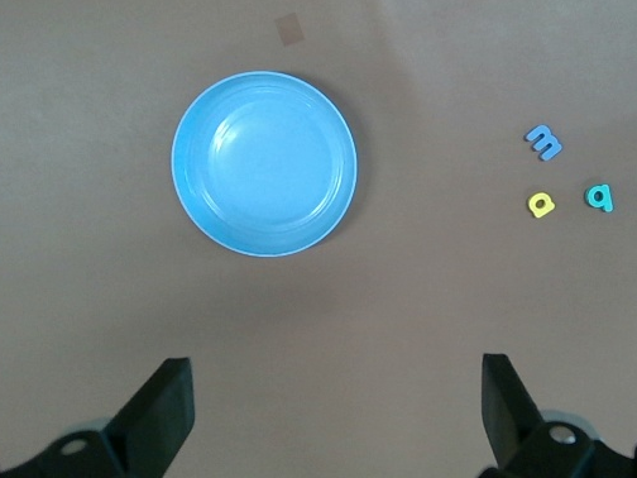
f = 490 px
[request] From the fingertips, how far forward (along the gripper axis) is the blue plate at column 263, row 148?
[reply] Approx. 37.7cm.
[request] In the end effector frame, what up/down move lines me up with the blue plate at column 263, row 148?
[reply] Up by 6.4cm.
[request] Relative to my fingertips, how far to the side is the blue plate at column 263, row 148?
[reply] Left by 10.7cm.
